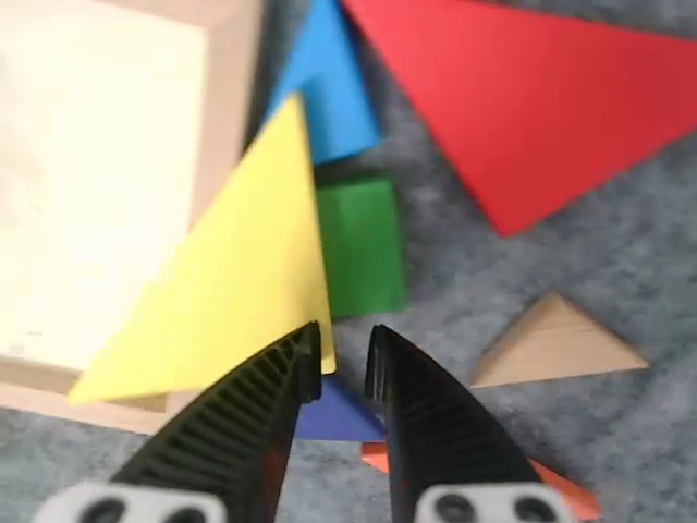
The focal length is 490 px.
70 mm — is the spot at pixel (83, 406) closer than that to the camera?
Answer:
no
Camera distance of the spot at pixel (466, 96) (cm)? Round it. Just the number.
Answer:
11
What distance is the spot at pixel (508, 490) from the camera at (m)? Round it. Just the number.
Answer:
0.07
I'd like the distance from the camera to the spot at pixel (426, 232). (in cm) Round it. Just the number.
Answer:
12
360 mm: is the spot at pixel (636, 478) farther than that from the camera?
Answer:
no
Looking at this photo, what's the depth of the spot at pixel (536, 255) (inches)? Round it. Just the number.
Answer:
5
